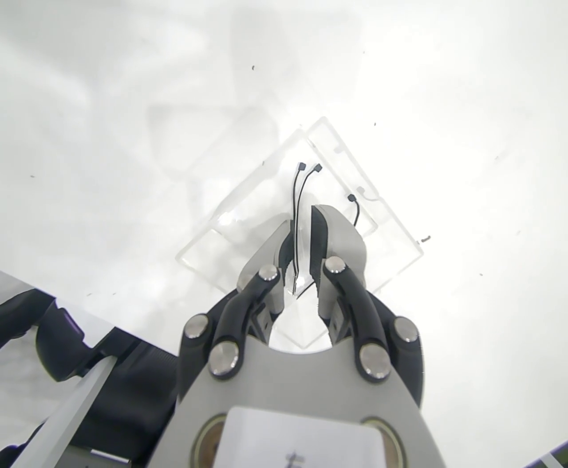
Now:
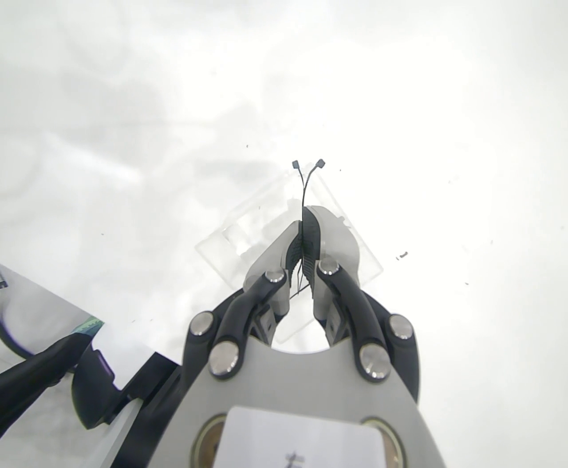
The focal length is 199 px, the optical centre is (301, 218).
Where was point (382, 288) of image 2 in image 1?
[395, 274]
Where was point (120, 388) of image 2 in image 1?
[90, 346]
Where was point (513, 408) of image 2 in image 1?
[488, 386]
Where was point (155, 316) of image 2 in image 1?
[119, 292]
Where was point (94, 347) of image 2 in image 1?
[58, 306]
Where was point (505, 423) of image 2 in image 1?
[477, 398]
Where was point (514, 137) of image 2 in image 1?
out of view
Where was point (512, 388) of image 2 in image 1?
[492, 370]
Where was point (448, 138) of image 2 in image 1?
[514, 99]
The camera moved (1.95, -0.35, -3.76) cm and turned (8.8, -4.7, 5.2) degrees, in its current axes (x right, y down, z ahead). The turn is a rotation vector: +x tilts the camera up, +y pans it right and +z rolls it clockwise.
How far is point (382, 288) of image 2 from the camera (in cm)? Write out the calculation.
Match in image 1: (395, 274)
Lens distortion: small
Corrected for the turn = (395, 274) rotated by (-8.8, 4.7, -5.2) degrees = (429, 302)
Disparity in x = 429 − 382 = 47 px
Pixels from centre = 429 − 301 = 128 px
Depth = (focal length × move right − pixels from centre × move ahead) / disparity = (199 × 1.95 − 128 × (-3.76)) / 47 = (388.05 − (-481.28)) / 47 = 869.33 / 47 = 18.5 cm
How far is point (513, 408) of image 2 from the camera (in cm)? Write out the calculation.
Match in image 1: (488, 386)
Lens distortion: too large to triangulate
Depth ≈ 22.6 cm
